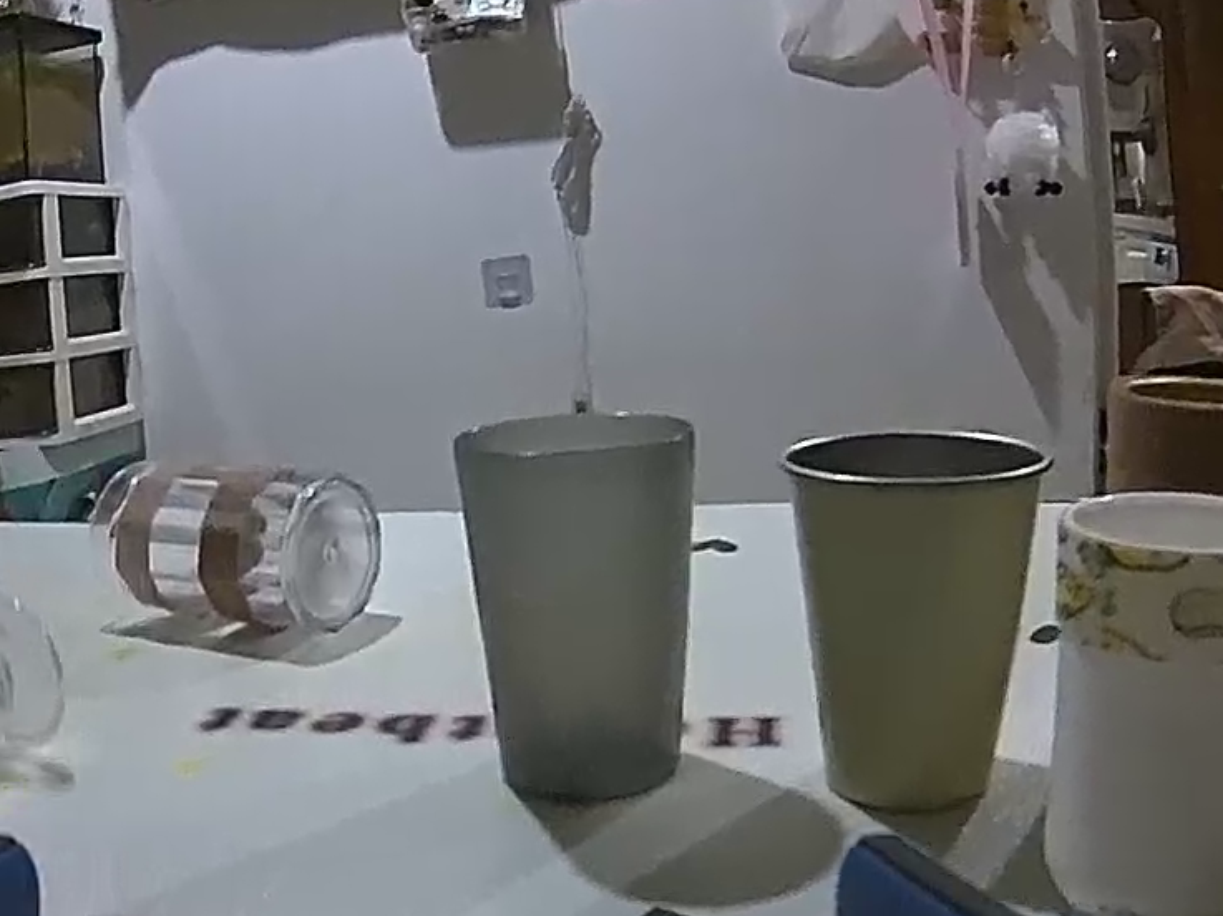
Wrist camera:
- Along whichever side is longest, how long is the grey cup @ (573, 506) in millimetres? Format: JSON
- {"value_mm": 127}
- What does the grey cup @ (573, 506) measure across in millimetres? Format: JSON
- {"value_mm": 65}
